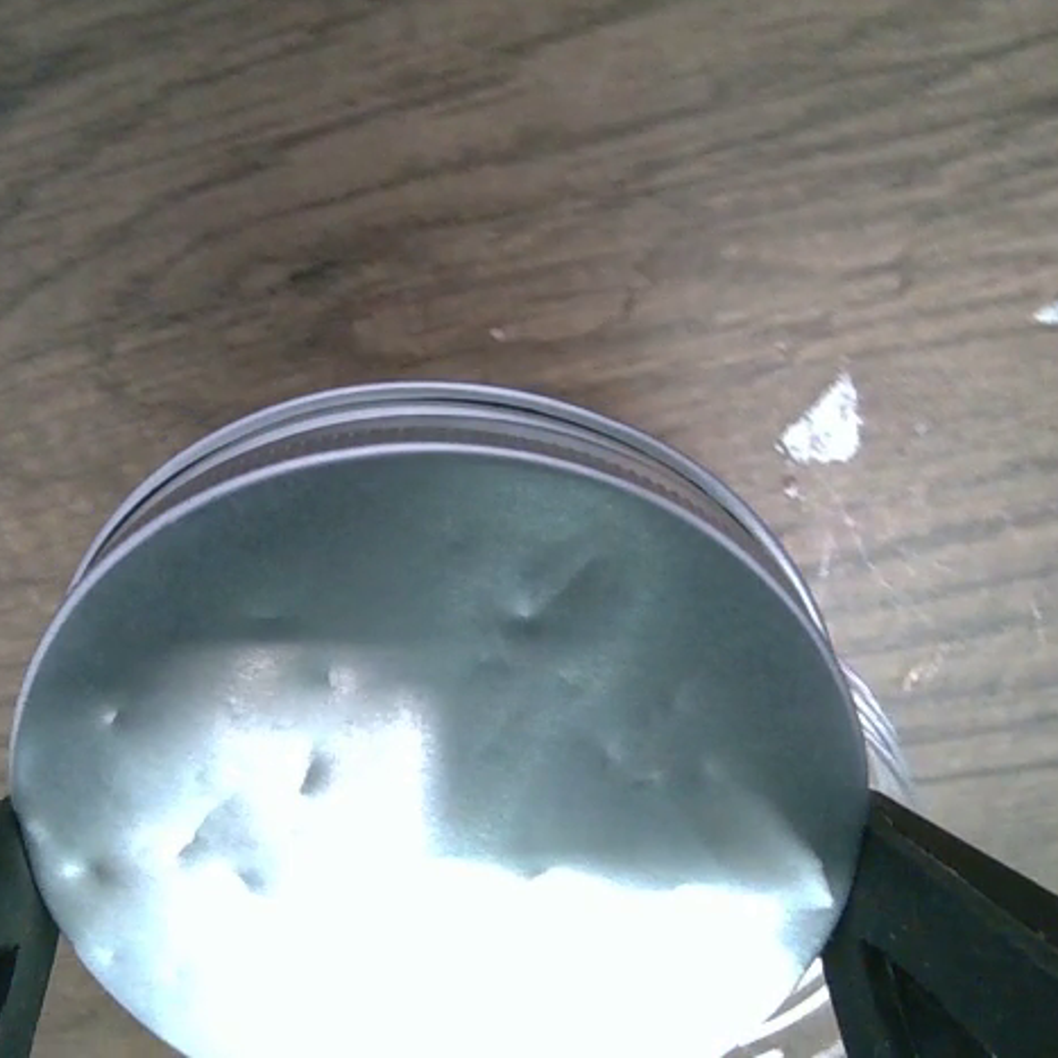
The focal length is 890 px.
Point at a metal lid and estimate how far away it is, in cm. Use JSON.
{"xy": [445, 653], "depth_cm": 7.7}
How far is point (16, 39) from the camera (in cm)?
13.7
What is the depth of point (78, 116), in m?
0.141
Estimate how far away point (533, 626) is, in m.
0.076
